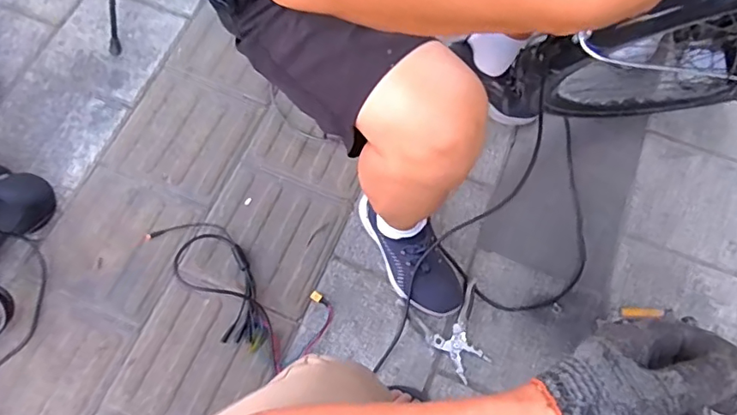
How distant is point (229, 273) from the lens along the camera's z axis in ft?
3.179

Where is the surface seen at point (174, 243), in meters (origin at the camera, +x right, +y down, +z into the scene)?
(-0.357, 0.067, 0.989)

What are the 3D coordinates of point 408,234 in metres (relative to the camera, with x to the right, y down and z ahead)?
(0.067, 0.045, 0.894)

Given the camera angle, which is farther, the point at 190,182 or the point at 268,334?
the point at 190,182

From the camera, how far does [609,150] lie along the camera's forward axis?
3.632 feet

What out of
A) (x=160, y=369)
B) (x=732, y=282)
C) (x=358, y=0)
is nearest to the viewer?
(x=358, y=0)

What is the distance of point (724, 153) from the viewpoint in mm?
1124

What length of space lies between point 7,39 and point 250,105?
53.8 centimetres

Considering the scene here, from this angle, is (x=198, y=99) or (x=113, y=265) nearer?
(x=113, y=265)

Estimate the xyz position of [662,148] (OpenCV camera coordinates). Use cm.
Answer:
(60.4, -12.1, 110.6)

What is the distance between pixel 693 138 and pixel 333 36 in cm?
90.4

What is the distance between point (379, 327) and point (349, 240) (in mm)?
172

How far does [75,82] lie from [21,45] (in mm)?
156

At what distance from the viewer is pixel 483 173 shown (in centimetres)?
108.2

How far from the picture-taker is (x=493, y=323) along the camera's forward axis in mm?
967

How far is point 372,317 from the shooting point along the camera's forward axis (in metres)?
0.966

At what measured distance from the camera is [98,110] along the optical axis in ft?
3.552

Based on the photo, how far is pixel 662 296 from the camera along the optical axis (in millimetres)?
997

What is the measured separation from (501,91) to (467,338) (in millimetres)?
478

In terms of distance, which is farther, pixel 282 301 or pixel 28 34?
pixel 28 34

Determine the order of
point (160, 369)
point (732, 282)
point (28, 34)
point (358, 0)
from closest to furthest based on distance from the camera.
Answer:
point (358, 0) → point (160, 369) → point (732, 282) → point (28, 34)

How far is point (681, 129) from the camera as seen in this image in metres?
1.136

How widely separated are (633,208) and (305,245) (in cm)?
65.0
